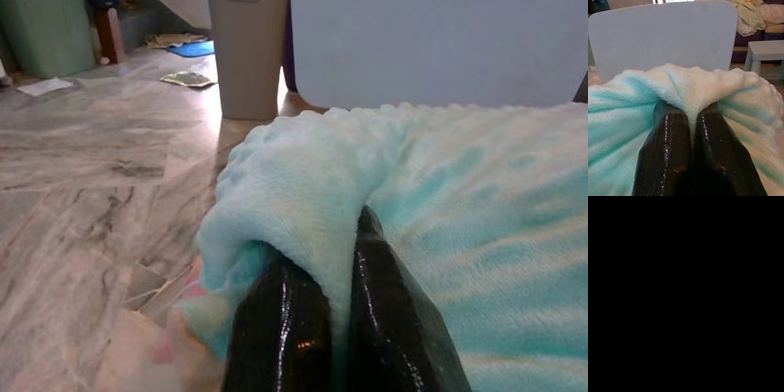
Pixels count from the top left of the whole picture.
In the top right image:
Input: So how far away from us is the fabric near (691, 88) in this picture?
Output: 9.3cm.
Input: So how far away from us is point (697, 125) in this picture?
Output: 7.6cm.
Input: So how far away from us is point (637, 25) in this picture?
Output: 44.9cm.
